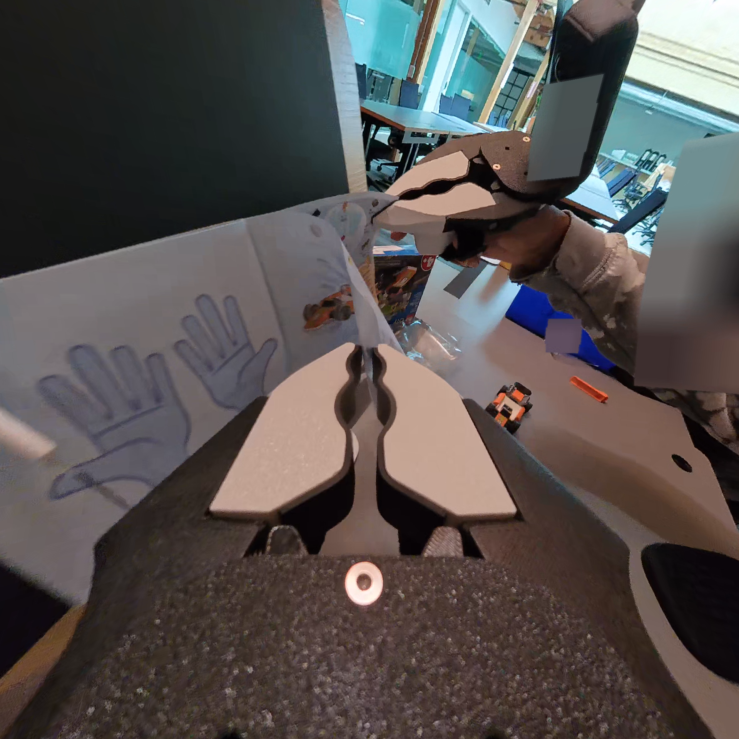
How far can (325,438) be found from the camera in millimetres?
80

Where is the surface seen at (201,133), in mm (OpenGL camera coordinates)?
(-70, 98, -128)

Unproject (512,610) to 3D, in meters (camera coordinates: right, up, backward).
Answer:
(0.021, -0.036, -0.047)

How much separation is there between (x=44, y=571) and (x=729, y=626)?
601mm

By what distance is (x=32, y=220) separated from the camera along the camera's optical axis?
89mm

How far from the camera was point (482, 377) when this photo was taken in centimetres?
57.1

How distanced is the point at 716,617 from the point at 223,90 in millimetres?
639

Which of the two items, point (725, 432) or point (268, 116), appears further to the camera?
point (725, 432)

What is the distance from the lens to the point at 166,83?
0.374ft

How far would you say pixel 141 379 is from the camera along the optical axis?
11.9 centimetres

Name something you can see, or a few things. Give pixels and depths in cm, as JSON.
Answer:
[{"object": "instruction booklet", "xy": [311, 280], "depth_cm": 20.1}, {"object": "grey table", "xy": [580, 440], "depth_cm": 52.1}]

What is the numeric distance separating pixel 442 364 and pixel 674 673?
437mm

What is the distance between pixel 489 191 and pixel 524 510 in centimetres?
25.4

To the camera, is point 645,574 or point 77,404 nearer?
point 77,404

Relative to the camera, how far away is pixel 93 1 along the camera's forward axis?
0.09 m

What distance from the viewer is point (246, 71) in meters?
0.14

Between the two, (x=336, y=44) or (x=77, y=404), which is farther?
(x=336, y=44)

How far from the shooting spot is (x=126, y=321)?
0.11 metres
